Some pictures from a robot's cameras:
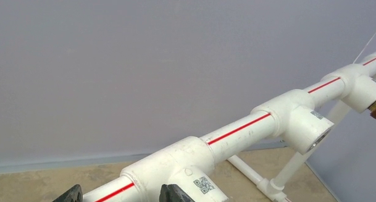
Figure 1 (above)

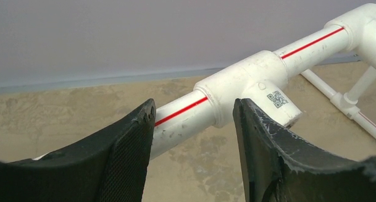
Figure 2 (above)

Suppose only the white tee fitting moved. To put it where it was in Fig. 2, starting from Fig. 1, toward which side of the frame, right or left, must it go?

right

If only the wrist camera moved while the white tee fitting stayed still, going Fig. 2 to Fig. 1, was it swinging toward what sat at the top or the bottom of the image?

the top

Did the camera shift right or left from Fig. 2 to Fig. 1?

right

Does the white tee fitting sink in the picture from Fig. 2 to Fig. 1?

yes

